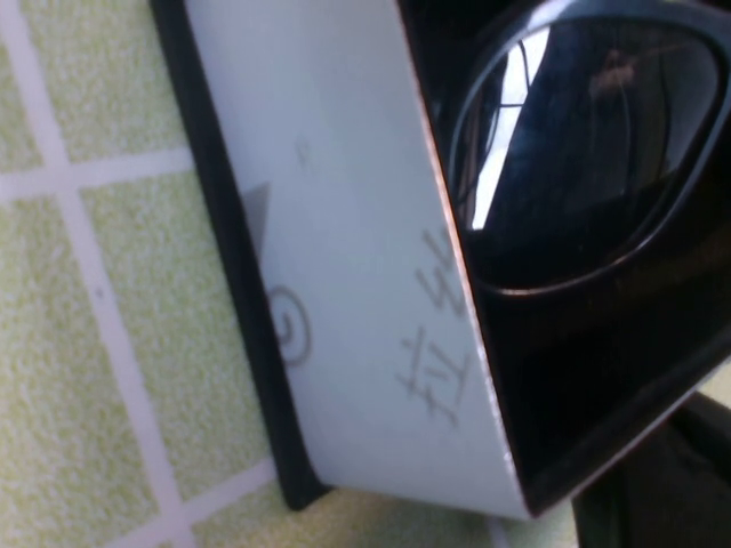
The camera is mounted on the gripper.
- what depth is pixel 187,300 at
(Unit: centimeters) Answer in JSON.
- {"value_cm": 9.0}
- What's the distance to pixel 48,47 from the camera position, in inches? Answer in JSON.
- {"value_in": 3.3}
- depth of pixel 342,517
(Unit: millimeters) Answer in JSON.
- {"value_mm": 102}
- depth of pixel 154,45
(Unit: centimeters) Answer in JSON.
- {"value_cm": 9.1}
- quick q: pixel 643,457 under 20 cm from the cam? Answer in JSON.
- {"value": true}
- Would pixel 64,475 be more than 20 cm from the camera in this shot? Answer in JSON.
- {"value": false}
